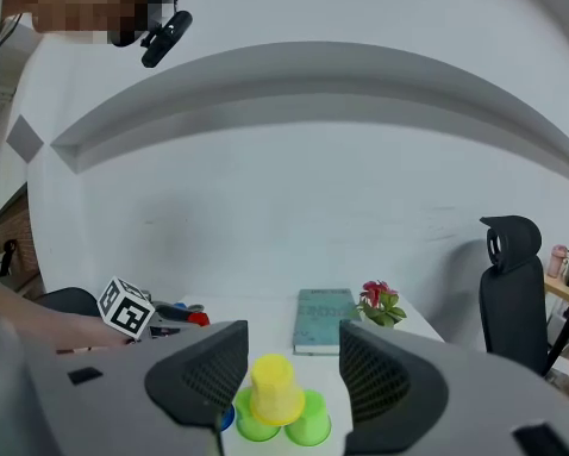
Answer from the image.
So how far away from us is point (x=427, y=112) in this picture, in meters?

0.447 m

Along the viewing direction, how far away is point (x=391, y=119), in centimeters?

47.0 cm

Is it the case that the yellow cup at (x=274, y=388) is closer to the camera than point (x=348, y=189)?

yes

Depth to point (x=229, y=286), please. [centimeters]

61.3 cm

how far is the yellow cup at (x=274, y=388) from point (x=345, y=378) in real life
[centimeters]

11.4 cm

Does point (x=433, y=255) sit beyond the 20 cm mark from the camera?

yes

